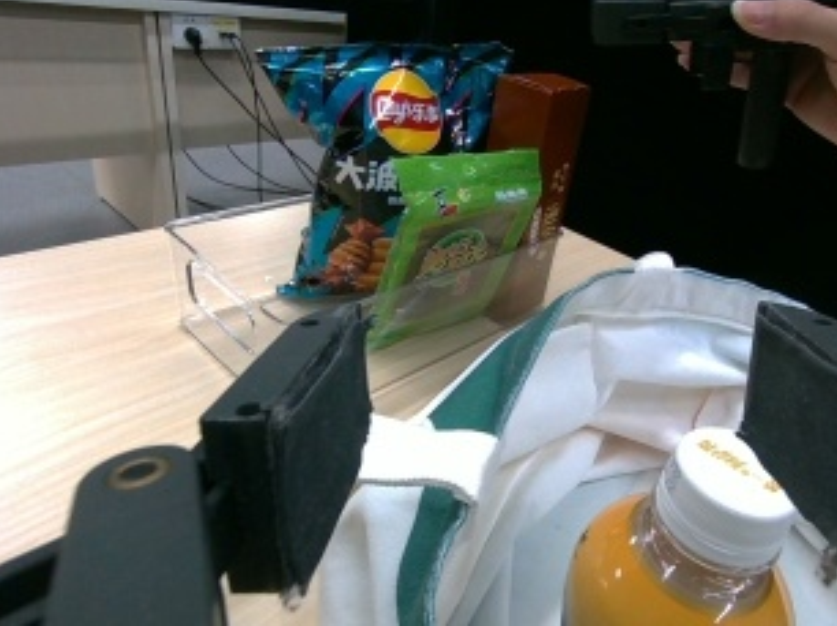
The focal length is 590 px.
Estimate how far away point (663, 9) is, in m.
0.33
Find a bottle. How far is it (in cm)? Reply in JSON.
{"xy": [674, 559], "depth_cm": 14.3}
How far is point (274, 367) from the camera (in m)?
0.08
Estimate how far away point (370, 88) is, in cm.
39.0
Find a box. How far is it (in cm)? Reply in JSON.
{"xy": [542, 99], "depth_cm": 40.2}
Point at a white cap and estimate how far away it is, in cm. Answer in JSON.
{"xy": [726, 512], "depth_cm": 13.2}
